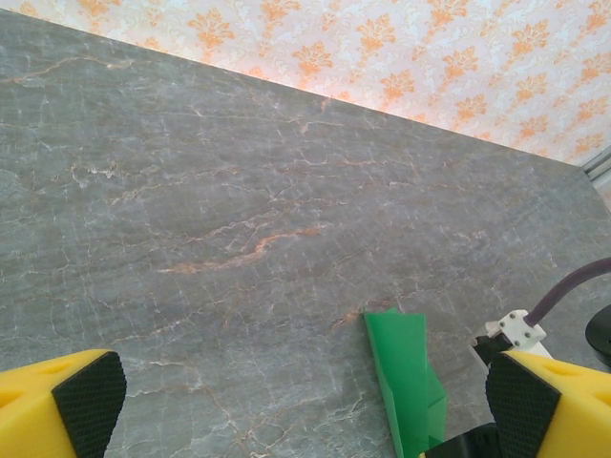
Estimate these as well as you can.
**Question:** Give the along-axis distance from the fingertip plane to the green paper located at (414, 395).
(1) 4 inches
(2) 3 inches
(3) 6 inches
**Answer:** 3

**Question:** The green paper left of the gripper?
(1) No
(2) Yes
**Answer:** 1

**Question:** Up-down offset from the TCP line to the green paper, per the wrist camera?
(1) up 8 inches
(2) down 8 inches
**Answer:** 2

